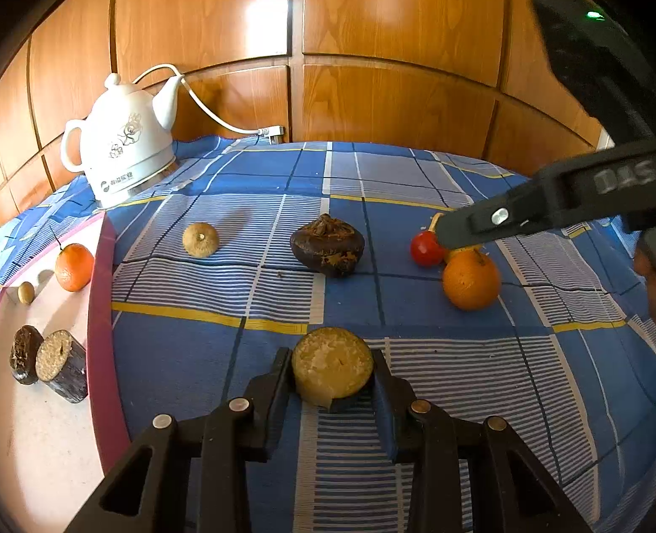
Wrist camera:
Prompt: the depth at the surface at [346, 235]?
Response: 0.167 metres

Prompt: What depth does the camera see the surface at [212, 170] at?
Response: 0.305 metres

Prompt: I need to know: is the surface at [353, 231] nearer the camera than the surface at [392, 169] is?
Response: Yep

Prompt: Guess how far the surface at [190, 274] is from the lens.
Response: 0.161 metres

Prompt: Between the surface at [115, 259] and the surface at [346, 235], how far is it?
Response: 0.202 metres

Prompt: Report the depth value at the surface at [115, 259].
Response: 0.175 metres

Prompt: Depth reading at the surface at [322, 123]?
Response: 0.417 metres

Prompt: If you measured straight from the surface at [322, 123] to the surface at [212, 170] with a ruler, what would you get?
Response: 0.222 metres

